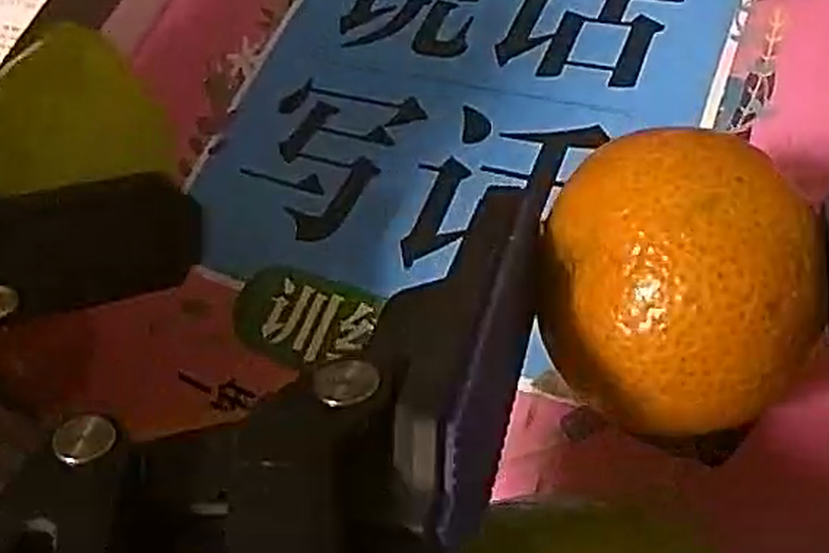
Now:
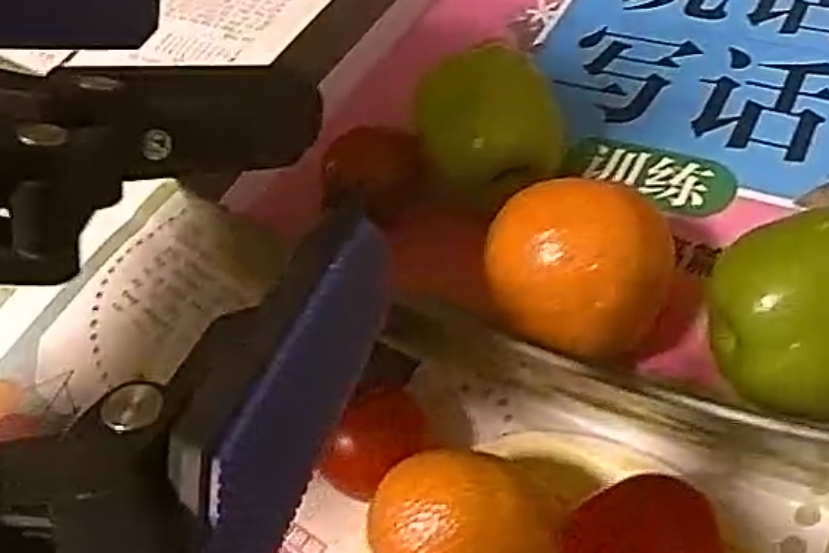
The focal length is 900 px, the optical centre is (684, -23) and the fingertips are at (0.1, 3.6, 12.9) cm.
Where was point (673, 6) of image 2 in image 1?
[399, 38]
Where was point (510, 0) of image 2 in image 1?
[213, 41]
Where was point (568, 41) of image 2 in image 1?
[266, 104]
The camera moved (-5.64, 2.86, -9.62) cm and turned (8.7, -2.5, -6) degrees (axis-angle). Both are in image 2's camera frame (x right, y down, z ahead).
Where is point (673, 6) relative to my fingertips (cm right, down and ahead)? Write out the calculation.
Same point in image 1: (399, 38)
Lens distortion: small
Without the rotation = (399, 38) rotated by (-8.7, 2.5, 6) degrees = (425, 147)
Disparity in x = 425 - 673 = -248 px
Pixels from centre = 425 - 684 = -259 px
Depth = (focal length * move right - pixels from centre * move ahead) / disparity = (900 * (-5.64) - (-259) * (-9.62)) / (-248) = (-5076 - 2491.58) / (-248) = -7567.58 / (-248) = 30.5 cm
Right of the camera = (x - centre x) * depth / focal length = (673 - 684) * 30.5 / 900 = -0.4 cm
Down from the camera = (y - centre y) * depth / focal length = (6 - (-23)) * 30.5 / 900 = 1.0 cm
Offset = (right, down, depth) - fingertips = (-0.4, 1.0, 30.5) - (0.1, 3.6, 12.9) = (-0.5, -2.6, 17.6) cm
Would the fingertips close on that exact spot? no
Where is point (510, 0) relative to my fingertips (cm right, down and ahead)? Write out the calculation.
Same point in image 1: (213, 41)
Lens distortion: too large to triangulate
Depth by eye ~ 30.8 cm
Right of the camera = (x - centre x) * depth / focal length = (510 - 684) * 30.8 / 900 = -6.0 cm
Down from the camera = (y - centre y) * depth / focal length = (0 - (-23)) * 30.8 / 900 = 0.8 cm
Offset = (right, down, depth) - fingertips = (-6.0, 0.8, 30.8) - (0.1, 3.6, 12.9) = (-6.1, -2.8, 17.9) cm
Would the fingertips close on that exact spot? no
